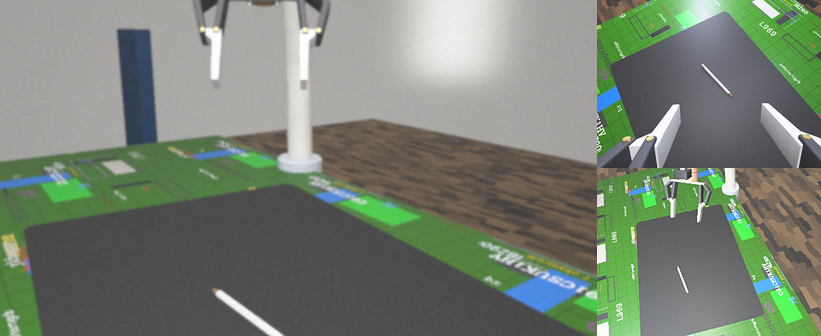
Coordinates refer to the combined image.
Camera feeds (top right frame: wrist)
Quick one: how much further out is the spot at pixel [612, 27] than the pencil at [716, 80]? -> 86 mm
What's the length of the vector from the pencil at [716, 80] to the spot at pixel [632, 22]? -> 373 mm
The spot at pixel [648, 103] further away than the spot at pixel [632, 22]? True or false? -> false
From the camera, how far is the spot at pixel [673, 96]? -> 375 mm
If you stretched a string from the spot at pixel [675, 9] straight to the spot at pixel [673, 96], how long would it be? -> 331 mm
